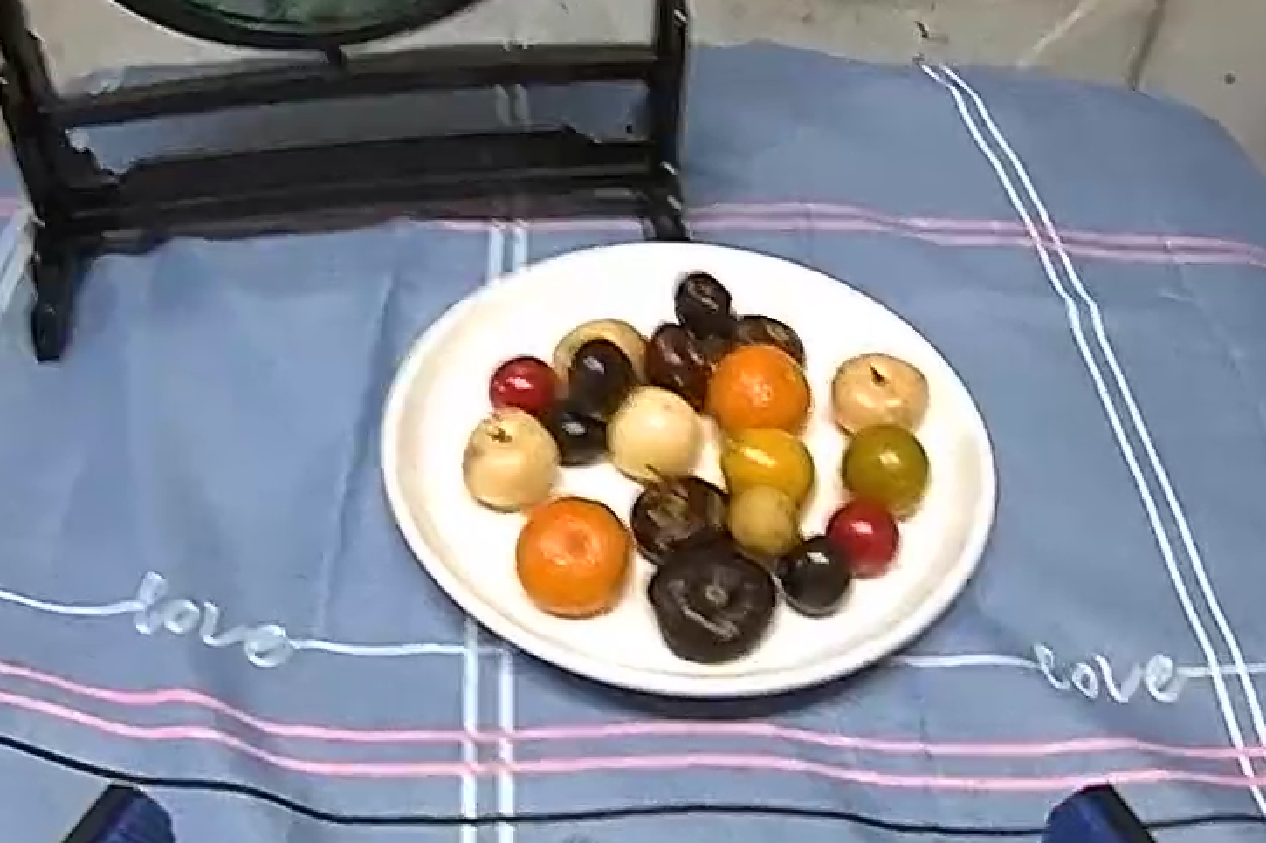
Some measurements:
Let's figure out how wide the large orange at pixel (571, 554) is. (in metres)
0.043 metres
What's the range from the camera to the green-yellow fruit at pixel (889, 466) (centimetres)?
42.9 centimetres
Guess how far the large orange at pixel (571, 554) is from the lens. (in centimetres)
39.6 centimetres
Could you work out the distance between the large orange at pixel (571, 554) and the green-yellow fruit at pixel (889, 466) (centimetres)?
13.7 centimetres
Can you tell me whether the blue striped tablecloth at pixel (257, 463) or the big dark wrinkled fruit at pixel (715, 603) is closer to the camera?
The big dark wrinkled fruit
